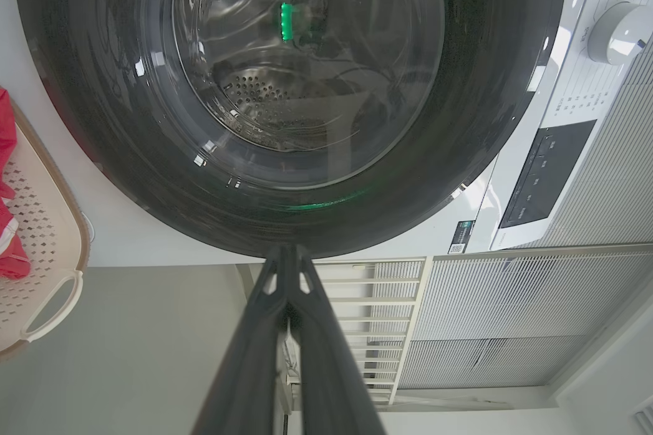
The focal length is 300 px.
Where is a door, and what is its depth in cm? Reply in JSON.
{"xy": [138, 161], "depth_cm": 35.7}
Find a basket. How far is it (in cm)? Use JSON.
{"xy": [52, 192], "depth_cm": 40.3}
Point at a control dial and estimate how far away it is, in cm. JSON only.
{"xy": [618, 30], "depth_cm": 27.0}
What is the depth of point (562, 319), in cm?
195.5
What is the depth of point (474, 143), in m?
0.31
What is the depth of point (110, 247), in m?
0.47
